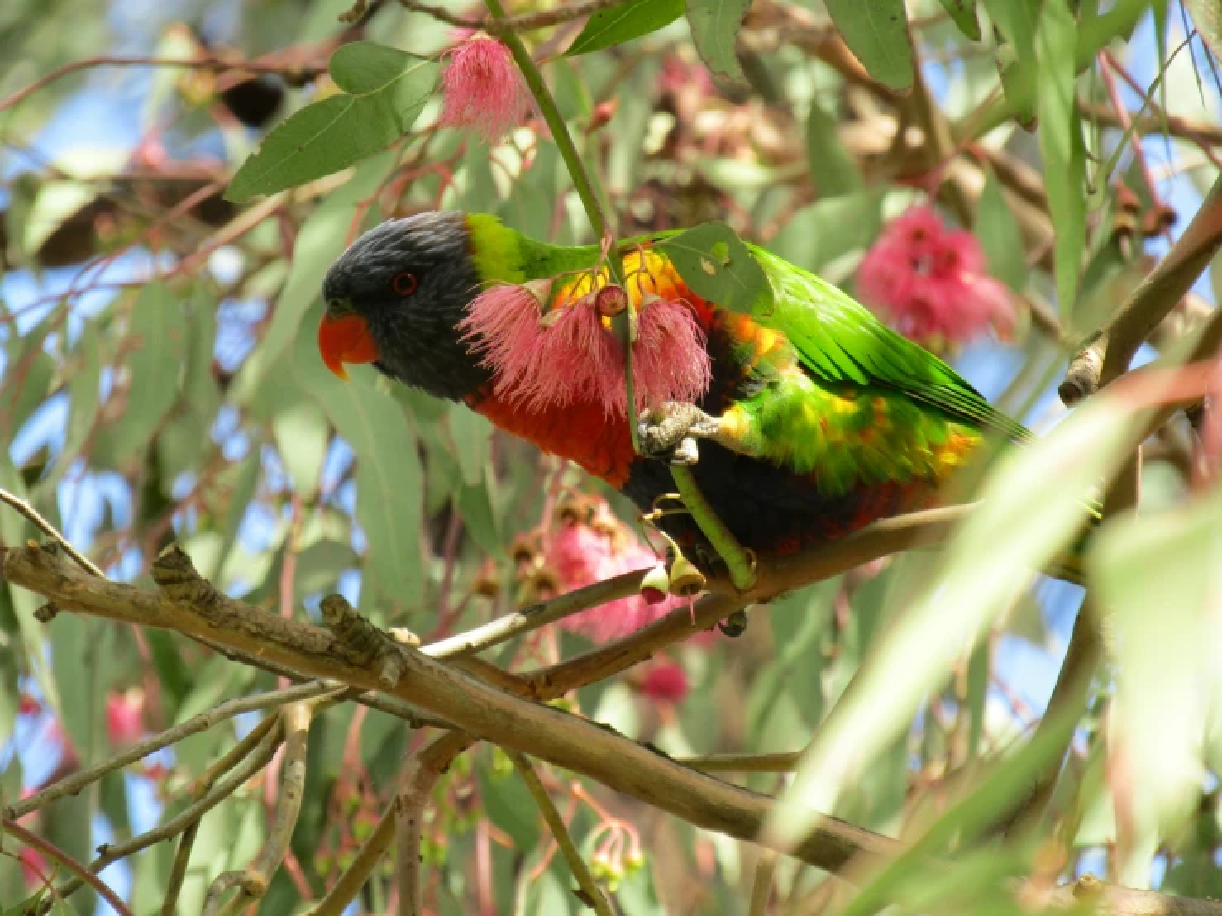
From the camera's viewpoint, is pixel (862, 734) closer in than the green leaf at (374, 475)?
Yep

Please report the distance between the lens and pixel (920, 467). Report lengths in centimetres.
60.9

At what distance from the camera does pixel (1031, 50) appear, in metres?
0.440

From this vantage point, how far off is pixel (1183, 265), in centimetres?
45.3

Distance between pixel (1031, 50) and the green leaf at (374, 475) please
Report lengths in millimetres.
274

